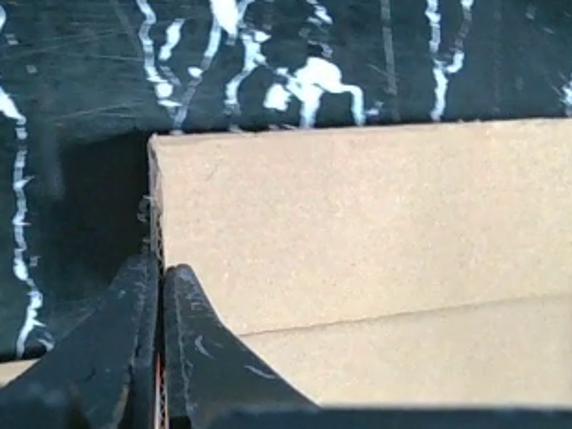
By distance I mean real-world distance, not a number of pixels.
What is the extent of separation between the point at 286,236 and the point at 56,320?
0.069 m

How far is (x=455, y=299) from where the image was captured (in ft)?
0.780

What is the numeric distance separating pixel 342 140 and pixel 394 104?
2.3cm

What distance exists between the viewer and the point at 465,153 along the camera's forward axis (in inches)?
9.19

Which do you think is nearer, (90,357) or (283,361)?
(90,357)

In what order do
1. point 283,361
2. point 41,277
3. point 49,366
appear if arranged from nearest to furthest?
point 49,366
point 41,277
point 283,361

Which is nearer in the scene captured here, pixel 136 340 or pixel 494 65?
pixel 136 340

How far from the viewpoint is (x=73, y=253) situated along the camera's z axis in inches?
7.65

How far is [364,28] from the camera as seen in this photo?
0.729 feet

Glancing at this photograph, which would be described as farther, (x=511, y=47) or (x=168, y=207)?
(x=511, y=47)

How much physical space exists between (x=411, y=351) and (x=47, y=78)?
13.7cm

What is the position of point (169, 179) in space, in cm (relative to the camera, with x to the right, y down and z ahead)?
(-3.2, -1.0, 19.6)

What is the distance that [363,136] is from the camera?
0.220m

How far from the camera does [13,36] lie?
183 millimetres

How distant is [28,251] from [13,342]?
0.083 ft

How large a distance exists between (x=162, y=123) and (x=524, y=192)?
0.119 metres

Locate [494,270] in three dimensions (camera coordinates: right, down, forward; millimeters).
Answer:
(65, 17, 242)

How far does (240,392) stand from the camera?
3.30 inches

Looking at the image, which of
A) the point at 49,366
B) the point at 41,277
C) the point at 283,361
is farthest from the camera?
the point at 283,361

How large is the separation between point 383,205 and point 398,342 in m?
0.043

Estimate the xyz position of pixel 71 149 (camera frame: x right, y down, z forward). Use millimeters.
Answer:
(-58, -18, 192)

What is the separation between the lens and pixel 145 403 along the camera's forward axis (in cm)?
8.3

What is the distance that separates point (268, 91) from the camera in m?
0.212
